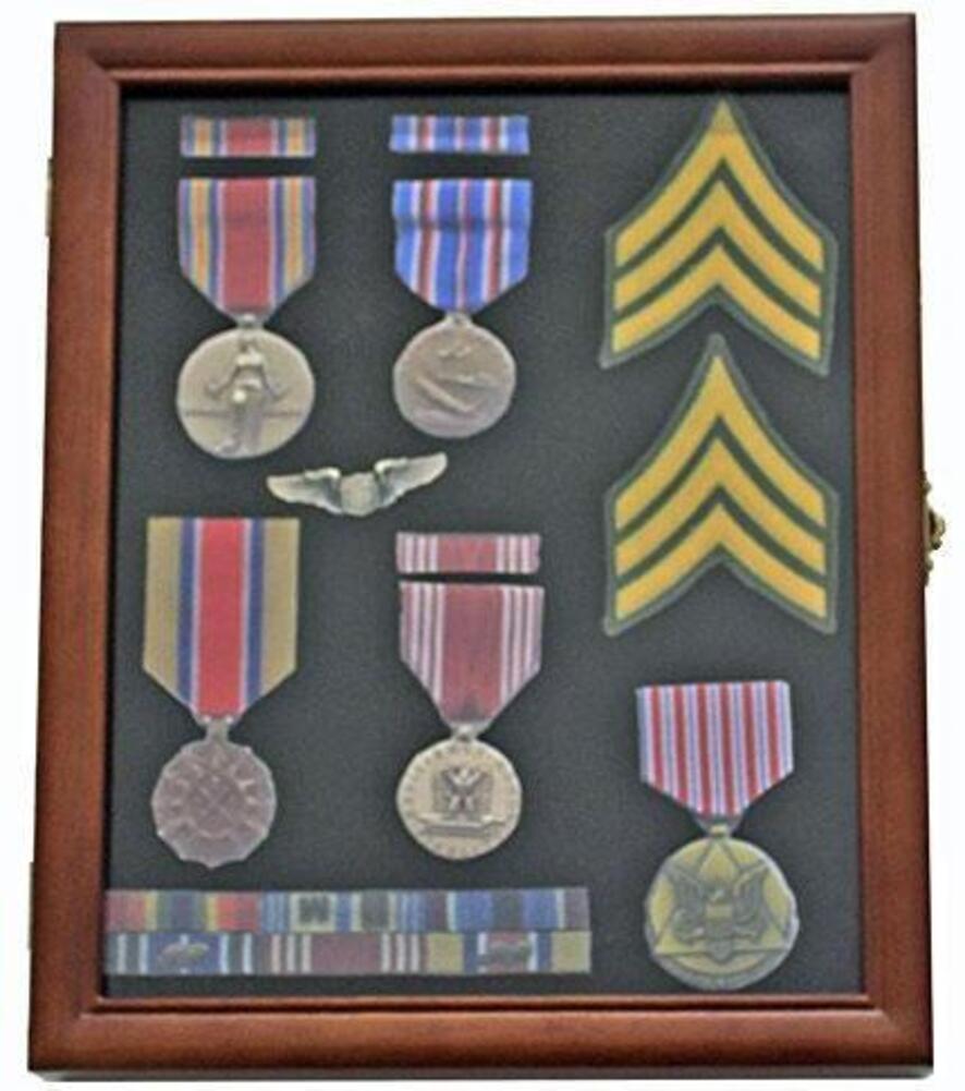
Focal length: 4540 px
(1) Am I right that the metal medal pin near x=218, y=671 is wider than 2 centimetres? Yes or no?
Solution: yes
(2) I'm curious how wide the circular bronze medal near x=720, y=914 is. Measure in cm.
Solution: approx. 3.4 centimetres
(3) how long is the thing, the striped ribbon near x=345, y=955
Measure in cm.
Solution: approx. 10.9 centimetres
